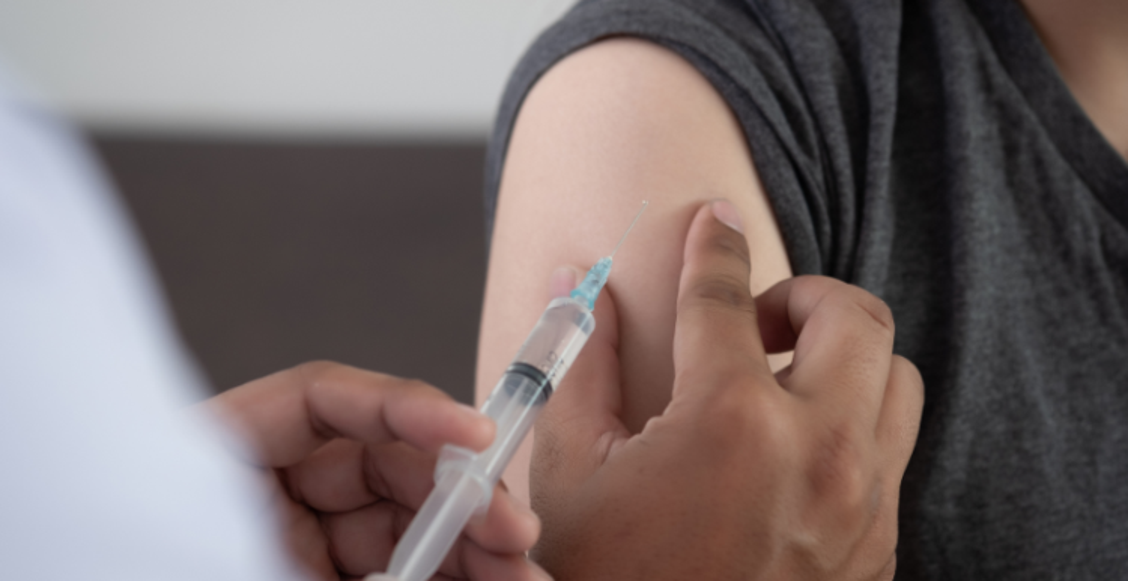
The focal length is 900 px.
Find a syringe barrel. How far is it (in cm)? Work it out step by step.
Location: (533, 380)
Endpoints: (480, 473), (576, 300)
Apparent size = √((576 − 480)² + (473 − 300)²) = 198 px
Actual size ≈ 6.0 cm
Distance from the camera = focal length × actual size / apparent size = 900 × 6.0 / 198 = 27.3 cm
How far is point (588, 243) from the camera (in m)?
0.331
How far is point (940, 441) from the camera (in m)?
0.360
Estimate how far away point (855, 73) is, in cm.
38.6
